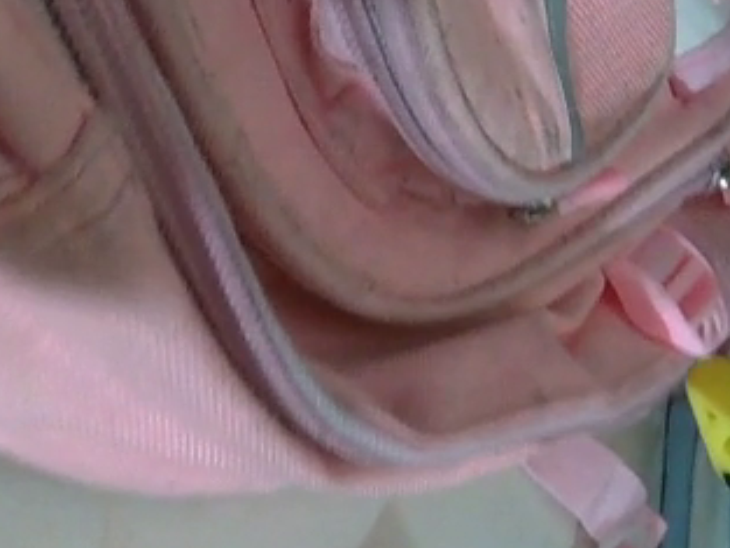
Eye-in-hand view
[request] Roughly how far is the spot at column 169, row 381 from the spot at column 425, row 40 in the actual scene?
[A] 3.1 cm
[B] 28.2 cm
[C] 13.5 cm
[D] 6.5 cm
[reply] [D] 6.5 cm
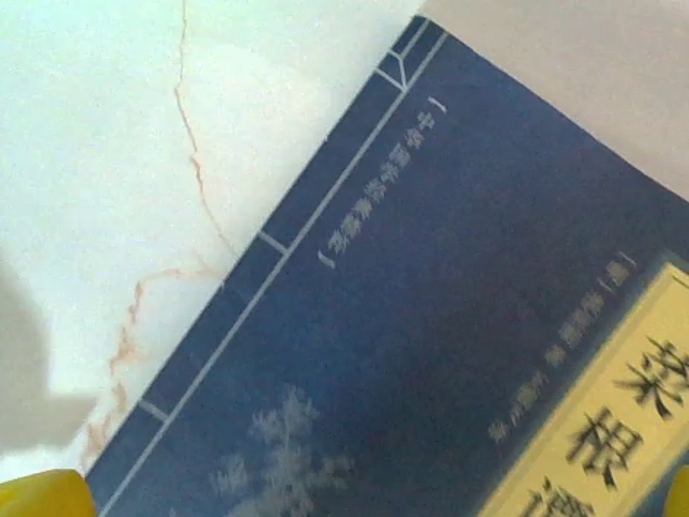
[request] Roughly how far is the spot at column 348, row 213 from the spot at column 606, row 95 in the actual scene?
[A] 3.6 cm
[B] 5.3 cm
[C] 7.8 cm
[reply] [C] 7.8 cm
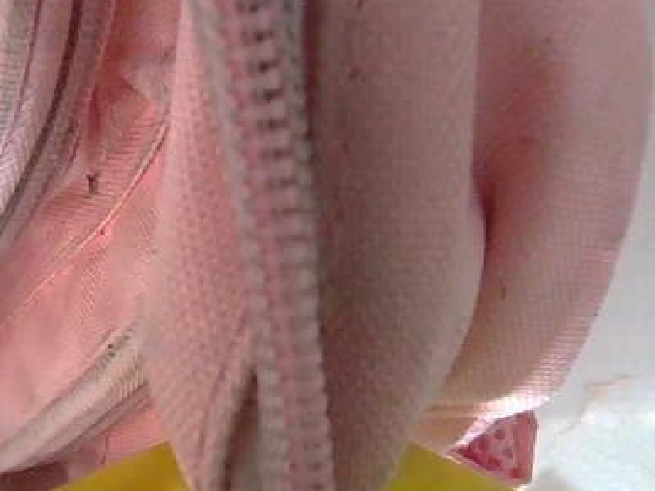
[request] Roughly how far is the spot at column 453, row 140 from the spot at column 544, row 29 in the actual scene?
[A] 6.1 cm
[B] 2.8 cm
[C] 4.1 cm
[reply] [B] 2.8 cm
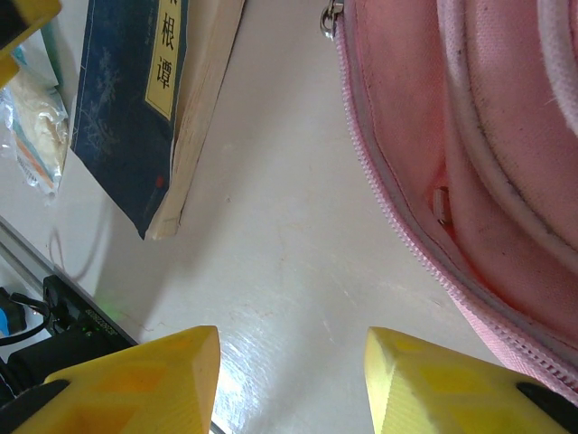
[request] Roughly how far is the spot at column 294, row 112 from the spot at column 29, row 29 in the actual scene?
[A] 4.4 cm
[B] 11.5 cm
[C] 7.1 cm
[reply] [B] 11.5 cm
